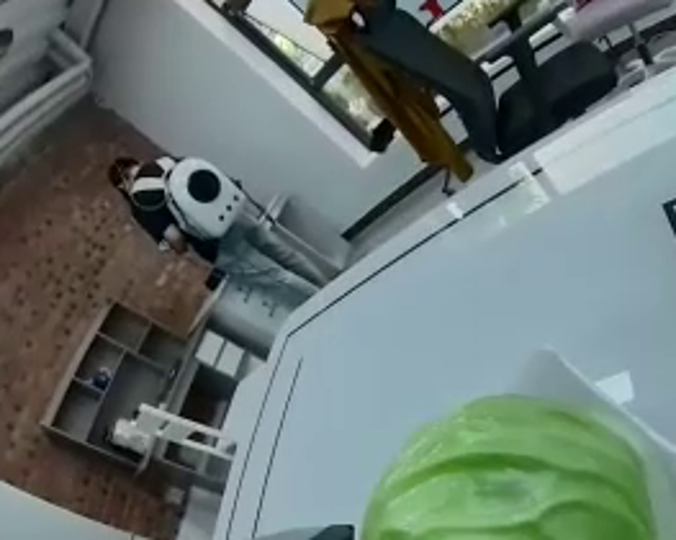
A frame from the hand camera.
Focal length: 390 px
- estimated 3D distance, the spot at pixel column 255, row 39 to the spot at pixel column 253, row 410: 199.9 centimetres
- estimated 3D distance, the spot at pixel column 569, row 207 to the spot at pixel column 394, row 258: 18.3 centimetres
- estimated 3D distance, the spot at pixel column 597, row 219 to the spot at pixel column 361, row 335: 20.5 centimetres
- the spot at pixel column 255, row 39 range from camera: 195.5 centimetres
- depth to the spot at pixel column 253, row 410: 42.7 centimetres
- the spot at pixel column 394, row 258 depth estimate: 37.4 centimetres
